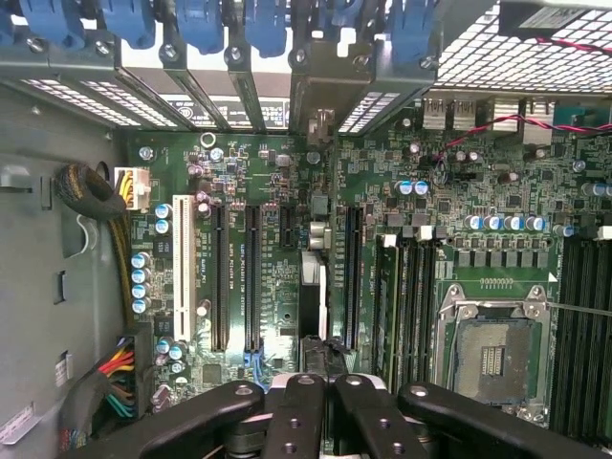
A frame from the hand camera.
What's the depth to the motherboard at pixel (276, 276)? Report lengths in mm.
Its depth is about 235 mm.

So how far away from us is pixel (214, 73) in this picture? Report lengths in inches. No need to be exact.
Approximately 5 in.

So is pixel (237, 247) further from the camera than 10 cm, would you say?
Yes

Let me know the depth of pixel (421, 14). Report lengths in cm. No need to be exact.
Its depth is about 10 cm.

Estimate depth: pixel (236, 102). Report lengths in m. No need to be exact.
Depth: 0.16 m.

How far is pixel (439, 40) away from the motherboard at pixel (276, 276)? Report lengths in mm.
It comes to 159 mm.

